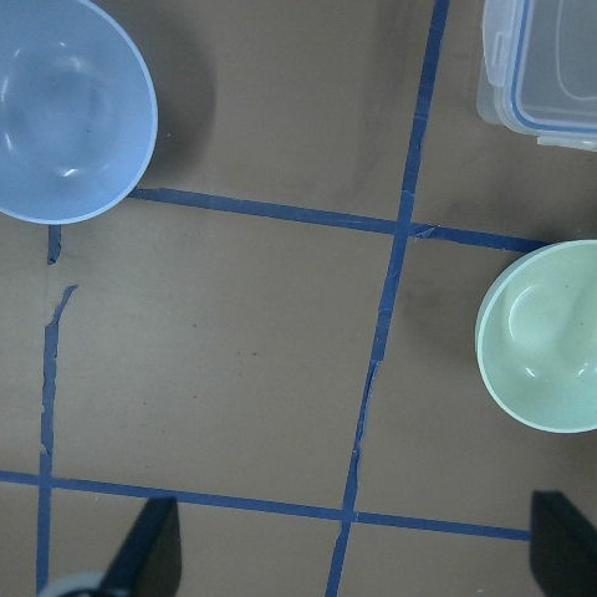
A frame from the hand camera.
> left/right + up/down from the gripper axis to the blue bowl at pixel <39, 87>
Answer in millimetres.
194mm to the left / 173mm up.
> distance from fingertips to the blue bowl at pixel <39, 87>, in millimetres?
360mm.
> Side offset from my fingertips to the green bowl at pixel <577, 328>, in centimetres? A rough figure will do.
19cm to the right.
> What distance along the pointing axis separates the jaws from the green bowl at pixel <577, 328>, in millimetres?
278mm.
